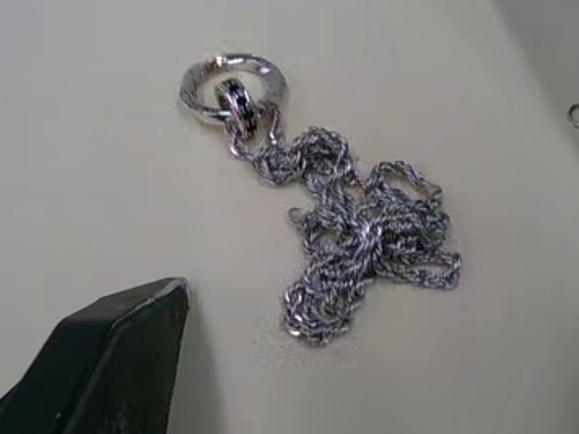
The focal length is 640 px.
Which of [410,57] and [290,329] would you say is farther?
[410,57]

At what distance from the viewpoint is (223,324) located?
10.6cm

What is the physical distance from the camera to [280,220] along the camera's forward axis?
0.115 metres

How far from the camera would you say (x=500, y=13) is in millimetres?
138

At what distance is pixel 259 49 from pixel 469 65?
1.73 inches

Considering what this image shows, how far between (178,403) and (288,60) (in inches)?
2.84

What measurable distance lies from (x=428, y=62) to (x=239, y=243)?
55 mm

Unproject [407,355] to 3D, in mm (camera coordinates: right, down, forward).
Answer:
(19, 22, 100)

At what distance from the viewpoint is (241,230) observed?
0.114m

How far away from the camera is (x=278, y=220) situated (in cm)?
11.5

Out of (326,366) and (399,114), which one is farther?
(399,114)

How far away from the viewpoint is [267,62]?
0.433 feet

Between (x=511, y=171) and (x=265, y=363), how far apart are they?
5.6 centimetres

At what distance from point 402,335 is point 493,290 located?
17 mm

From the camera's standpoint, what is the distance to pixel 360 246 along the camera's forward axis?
0.347ft

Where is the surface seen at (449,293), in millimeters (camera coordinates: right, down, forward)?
(27, 13, 104)

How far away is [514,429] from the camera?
9.1cm

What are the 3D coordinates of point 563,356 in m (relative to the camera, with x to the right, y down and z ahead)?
(0.043, 0.022, 0.096)

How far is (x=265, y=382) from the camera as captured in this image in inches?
3.94

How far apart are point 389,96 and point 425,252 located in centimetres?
3.6
